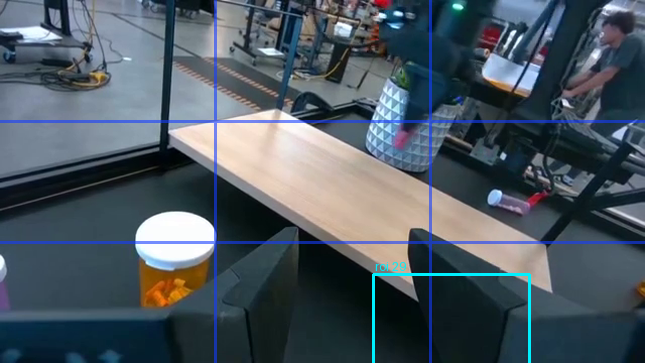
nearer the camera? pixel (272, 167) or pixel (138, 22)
Pixel (272, 167)
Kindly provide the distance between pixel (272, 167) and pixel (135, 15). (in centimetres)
Approximately 378.6 centimetres
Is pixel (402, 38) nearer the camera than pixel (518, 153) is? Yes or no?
Yes
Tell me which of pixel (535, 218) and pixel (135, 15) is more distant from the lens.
Pixel (135, 15)
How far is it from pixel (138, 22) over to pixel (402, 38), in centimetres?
Approximately 366.3 centimetres
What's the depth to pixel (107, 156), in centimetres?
Approximately 35.6 centimetres
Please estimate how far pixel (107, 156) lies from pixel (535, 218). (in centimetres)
Approximately 66.3 centimetres
